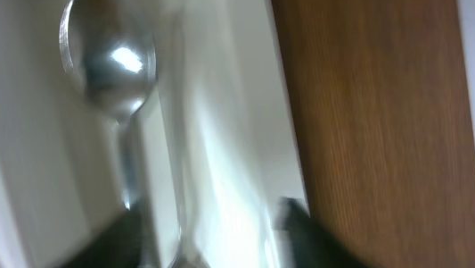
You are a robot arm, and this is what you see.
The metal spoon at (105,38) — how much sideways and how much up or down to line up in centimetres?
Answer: 5.2 centimetres to the left, 4.3 centimetres up
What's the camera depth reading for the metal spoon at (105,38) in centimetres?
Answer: 13.8 centimetres
